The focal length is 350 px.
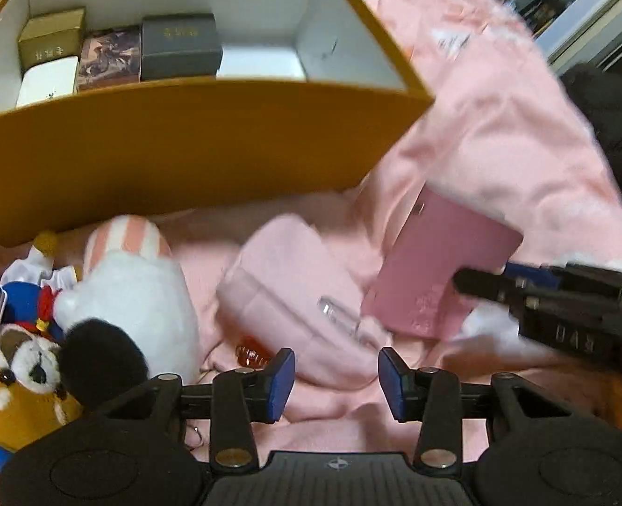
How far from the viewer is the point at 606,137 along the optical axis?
0.47 metres

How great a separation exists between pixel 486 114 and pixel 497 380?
25.9 centimetres

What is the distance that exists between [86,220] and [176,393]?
0.530ft

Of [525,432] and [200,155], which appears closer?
[525,432]

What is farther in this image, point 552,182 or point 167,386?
point 552,182

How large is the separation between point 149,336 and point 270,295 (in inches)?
2.80

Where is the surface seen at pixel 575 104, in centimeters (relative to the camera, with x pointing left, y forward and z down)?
(-52.6, 51.0, -31.4)

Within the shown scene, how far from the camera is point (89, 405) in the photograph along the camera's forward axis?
0.10 meters

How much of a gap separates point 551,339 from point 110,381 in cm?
17.6

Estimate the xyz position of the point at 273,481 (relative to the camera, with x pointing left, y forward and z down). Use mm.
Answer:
(7, 52, 40)

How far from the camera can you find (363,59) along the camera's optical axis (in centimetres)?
25.8

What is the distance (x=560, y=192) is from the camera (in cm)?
23.3

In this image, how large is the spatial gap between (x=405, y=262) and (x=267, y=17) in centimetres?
30.1

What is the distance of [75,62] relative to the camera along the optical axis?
0.691 ft

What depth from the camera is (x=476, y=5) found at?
0.75m

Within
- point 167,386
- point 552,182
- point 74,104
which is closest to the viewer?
point 167,386

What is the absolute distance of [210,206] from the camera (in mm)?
241

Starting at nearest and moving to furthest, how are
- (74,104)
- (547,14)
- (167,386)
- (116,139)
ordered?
1. (167,386)
2. (74,104)
3. (116,139)
4. (547,14)

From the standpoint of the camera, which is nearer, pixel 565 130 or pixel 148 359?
pixel 148 359

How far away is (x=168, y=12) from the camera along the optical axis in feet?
0.85

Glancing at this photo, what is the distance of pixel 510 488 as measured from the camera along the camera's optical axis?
42 mm

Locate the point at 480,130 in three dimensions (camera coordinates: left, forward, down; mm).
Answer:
(-142, 259, -107)

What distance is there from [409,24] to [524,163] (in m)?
0.38
